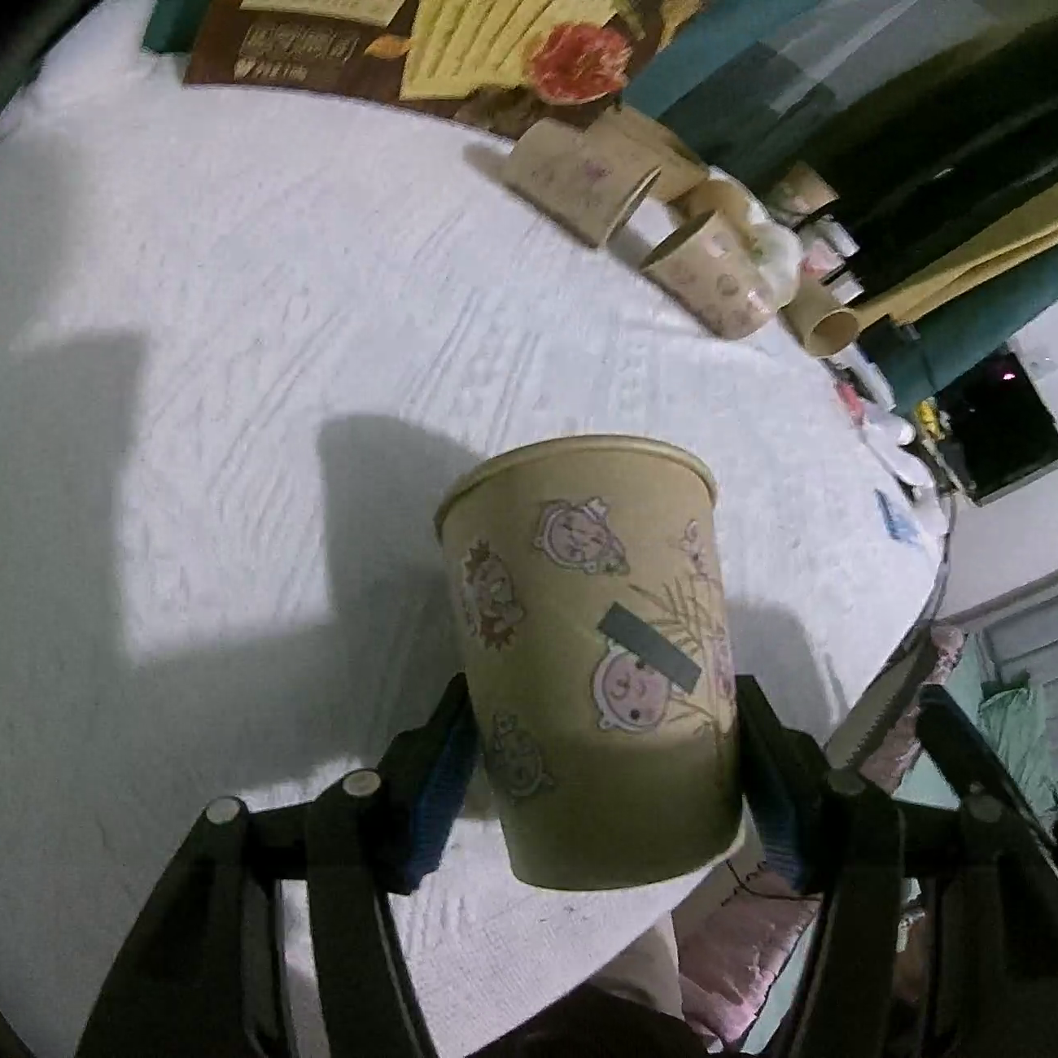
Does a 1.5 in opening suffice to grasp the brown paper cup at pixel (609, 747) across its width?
No.
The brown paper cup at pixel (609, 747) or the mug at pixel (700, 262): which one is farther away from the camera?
The mug.
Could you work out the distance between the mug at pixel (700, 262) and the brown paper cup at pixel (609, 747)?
Approximately 30.7 cm.
